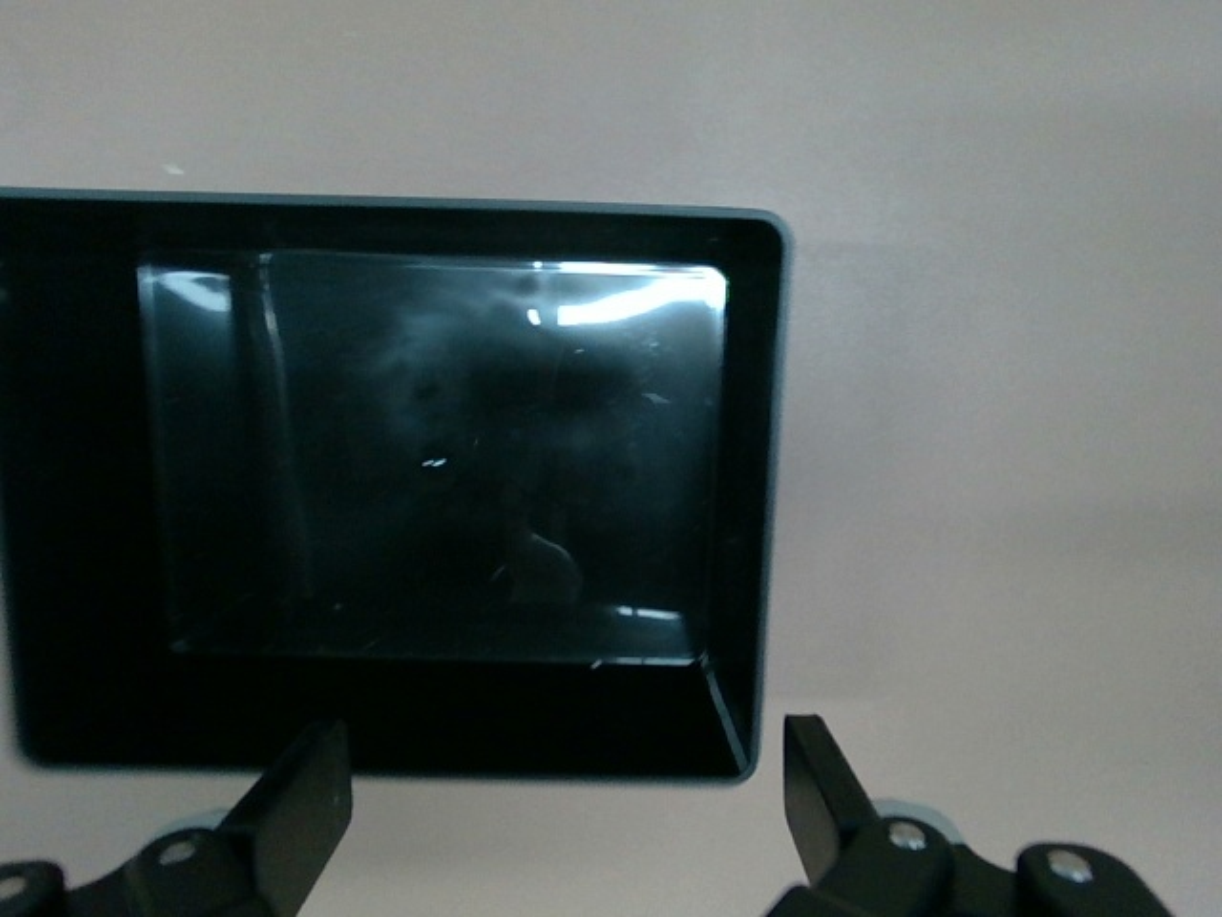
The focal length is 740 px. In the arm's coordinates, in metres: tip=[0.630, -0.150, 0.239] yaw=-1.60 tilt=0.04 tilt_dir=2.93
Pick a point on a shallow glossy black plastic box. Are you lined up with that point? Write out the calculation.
Shallow glossy black plastic box: at (409, 469)
Where the gripper would land: (594, 505)
Gap right in the image ≈ -0.098 m
Gap up in the image ≈ 0.021 m
Image right, in the arm's axes = (cos(yaw), sin(yaw)) = (cos(-1.60), sin(-1.60)) = (-0.029, -1.000)
Image up, in the arm's axes = (-sin(yaw), cos(yaw)) = (1.000, -0.029)
Move = gap right × image right + gap up × image up = -0.098 × (-0.029, -1.000) + 0.021 × (1.000, -0.029) = (0.024, 0.097) m
New position = tip + move = (0.630, -0.150) + (0.024, 0.097) = (0.654, -0.053) m
Distance to move = √(0.024² + 0.097²) = 0.100 m
Lined up (within 0.02 m)? 0.100 ≥ 0.02, so no
